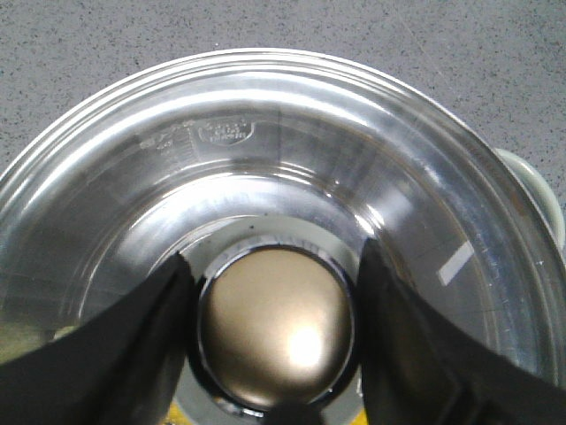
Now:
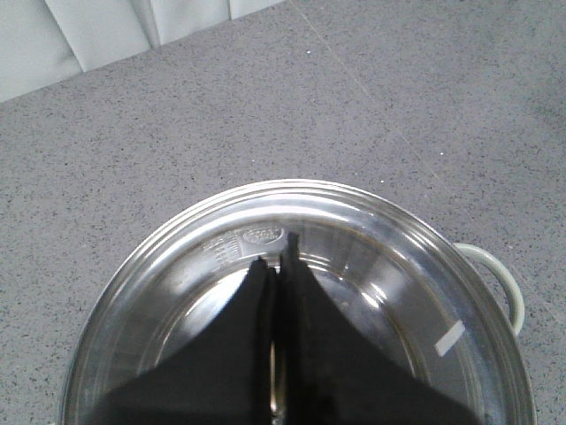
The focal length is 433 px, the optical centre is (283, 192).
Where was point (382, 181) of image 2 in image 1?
hidden
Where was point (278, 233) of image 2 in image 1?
[246, 129]
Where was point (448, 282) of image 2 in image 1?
[477, 198]
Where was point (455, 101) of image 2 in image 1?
out of view
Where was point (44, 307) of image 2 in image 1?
out of view
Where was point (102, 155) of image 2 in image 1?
[16, 27]
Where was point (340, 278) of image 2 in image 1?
[329, 195]
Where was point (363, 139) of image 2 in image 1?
[355, 23]
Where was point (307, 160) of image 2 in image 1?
[285, 47]
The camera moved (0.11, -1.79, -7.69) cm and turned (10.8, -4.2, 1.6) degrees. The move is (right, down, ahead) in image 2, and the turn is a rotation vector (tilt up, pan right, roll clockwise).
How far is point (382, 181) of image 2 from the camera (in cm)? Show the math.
Match in image 1: hidden, so can't triangulate
Depth by eye ≈ 44.8 cm
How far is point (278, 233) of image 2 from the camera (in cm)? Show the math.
Match in image 1: (246, 129)
Lens distortion: small
Corrected for the turn = (246, 129) rotated by (-10.8, 4.2, -1.6) degrees = (278, 212)
Parallax in y = 212 − 233 = -21 px
Pixels from centre = 212 − 192 = 20 px
Depth = (focal length × move down − pixels from centre × move ahead) / parallax = (433 × (-1.79) − 20 × (-7.69)) / (-21) = (-775.07 − (-153.8)) / (-21) = -621.27 / (-21) = 29.6 cm
